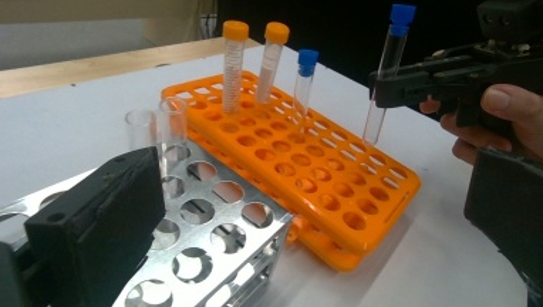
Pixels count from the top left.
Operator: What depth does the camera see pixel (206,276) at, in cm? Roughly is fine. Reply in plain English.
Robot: Pixel (206,276) has a depth from the camera of 14 cm.
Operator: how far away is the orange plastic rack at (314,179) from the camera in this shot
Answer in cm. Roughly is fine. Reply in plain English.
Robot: From the lens, the orange plastic rack at (314,179) is about 25 cm away.
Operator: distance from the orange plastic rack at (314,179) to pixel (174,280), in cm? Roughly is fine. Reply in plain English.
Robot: A straight line from the orange plastic rack at (314,179) to pixel (174,280) would be 14 cm long.
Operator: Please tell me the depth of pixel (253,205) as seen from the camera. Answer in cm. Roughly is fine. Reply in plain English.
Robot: From the viewpoint of this photo, pixel (253,205) is 19 cm away.
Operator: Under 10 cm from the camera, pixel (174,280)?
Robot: No
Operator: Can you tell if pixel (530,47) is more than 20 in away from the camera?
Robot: No
